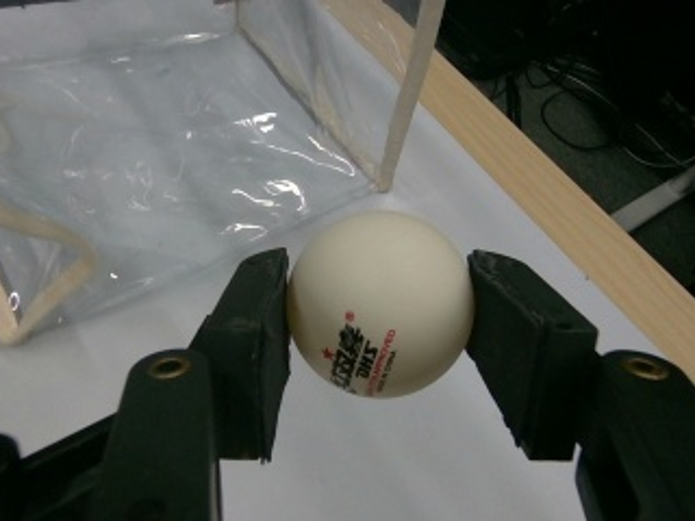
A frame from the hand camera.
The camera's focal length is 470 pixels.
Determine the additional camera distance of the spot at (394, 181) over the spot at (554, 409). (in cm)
27.5
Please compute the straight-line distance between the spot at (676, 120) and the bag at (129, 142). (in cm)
190.8
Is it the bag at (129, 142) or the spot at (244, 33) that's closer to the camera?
bag at (129, 142)
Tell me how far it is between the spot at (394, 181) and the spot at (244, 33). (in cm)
19.0
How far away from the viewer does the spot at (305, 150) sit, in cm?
34.3
